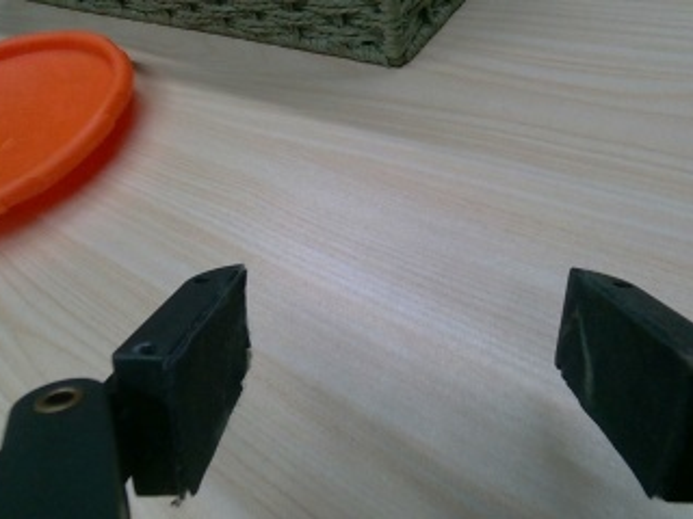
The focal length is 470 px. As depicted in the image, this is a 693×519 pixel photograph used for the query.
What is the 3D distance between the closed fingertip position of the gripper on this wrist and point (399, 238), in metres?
0.048

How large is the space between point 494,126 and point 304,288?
0.095m

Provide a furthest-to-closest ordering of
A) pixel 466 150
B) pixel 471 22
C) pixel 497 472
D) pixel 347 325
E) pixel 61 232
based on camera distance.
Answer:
pixel 471 22
pixel 61 232
pixel 466 150
pixel 347 325
pixel 497 472

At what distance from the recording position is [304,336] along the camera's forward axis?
145 mm

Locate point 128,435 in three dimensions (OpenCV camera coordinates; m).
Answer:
(-0.030, 0.025, 0.066)

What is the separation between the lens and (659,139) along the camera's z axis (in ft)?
0.515

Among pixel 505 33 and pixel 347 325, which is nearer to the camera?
pixel 347 325

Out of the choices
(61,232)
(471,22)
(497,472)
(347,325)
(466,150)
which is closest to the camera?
(497,472)

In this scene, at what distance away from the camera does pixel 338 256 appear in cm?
15.9

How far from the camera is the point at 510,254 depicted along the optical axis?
145mm

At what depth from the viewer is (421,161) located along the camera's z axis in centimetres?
17.6

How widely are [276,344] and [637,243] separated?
11.3 cm

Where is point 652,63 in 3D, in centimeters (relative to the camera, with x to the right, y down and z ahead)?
(11.8, -7.6, 17.7)

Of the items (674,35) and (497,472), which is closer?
(497,472)

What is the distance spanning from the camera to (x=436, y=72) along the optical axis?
20.5cm

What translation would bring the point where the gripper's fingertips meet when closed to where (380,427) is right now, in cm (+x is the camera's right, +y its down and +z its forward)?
(-0.2, 3.8, 1.1)

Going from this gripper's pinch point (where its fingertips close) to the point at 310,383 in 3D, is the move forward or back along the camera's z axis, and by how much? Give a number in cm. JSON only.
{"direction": "forward", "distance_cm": 2.3}

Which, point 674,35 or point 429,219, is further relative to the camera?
point 674,35

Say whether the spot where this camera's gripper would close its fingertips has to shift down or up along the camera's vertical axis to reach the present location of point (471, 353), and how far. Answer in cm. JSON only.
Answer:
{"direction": "down", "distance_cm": 2.0}

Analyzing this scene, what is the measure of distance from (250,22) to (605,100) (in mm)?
179

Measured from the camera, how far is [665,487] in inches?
2.63

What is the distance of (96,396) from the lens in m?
0.061

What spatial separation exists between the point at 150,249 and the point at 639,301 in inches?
6.39

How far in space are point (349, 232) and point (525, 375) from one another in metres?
0.074

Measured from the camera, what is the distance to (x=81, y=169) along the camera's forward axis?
0.734 feet

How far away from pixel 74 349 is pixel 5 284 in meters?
0.055

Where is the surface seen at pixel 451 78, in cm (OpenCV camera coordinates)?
(4.5, -7.7, 20.0)
